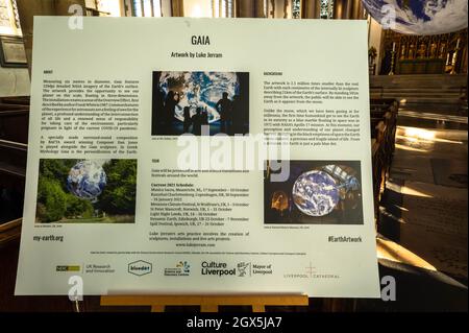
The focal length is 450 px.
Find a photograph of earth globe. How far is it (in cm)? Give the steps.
Location: (87, 191)
Endpoints: (38, 192), (136, 190)
Apparent span = √((136 − 38)² + (192 − 190)²) = 98 px
Real span ≈ 23.3 cm
Distance from the camera = focal length × real span ÷ apparent span = 450 × 23.3 ÷ 98 = 107.0 cm
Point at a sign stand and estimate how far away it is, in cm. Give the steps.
Location: (207, 301)
Endpoints: (101, 303), (307, 301)
Apparent span = √((307 − 101)² + (303 − 301)²) = 206 px
Real span ≈ 48.6 cm
Distance from the camera = focal length × real span ÷ apparent span = 450 × 48.6 ÷ 206 = 106.2 cm
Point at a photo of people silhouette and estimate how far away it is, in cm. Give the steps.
Location: (200, 103)
Endpoints: (152, 104), (248, 102)
Apparent span = √((248 − 152)² + (104 − 102)²) = 96 px
Real span ≈ 22.9 cm
Distance from the camera = focal length × real span ÷ apparent span = 450 × 22.9 ÷ 96 = 107.3 cm
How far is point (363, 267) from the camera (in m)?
1.070
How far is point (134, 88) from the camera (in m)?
1.079
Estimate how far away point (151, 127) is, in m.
1.077
